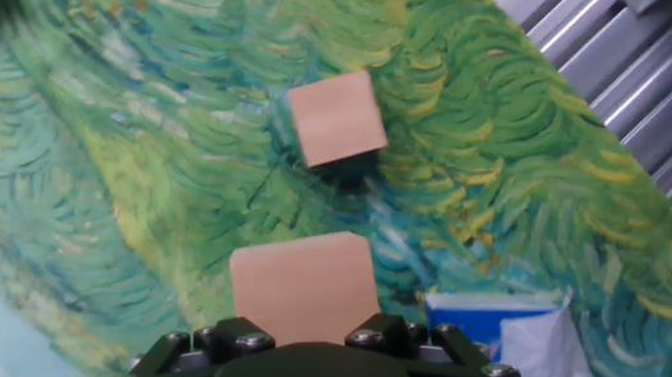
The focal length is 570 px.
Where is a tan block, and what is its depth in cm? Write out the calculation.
Position in the image: (334, 108)
Opposite edges: (297, 129), (378, 107)
Span in the image = √((378 − 297)² + (129 − 107)²) = 84 px
Actual span ≈ 6.1 cm
Distance from the camera = focal length × actual span / span in the image = 570 × 6.1 / 84 = 41.4 cm
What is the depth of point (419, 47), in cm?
47.1
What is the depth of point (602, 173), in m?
0.473
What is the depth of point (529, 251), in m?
0.472
